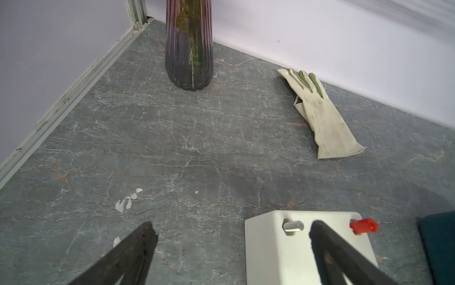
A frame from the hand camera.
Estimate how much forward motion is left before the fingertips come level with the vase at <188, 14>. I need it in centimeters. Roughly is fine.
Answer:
approx. 25 cm
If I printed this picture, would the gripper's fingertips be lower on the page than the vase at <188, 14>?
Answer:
yes
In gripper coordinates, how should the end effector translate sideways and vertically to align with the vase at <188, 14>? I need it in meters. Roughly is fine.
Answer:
0.06 m left, 0.14 m up
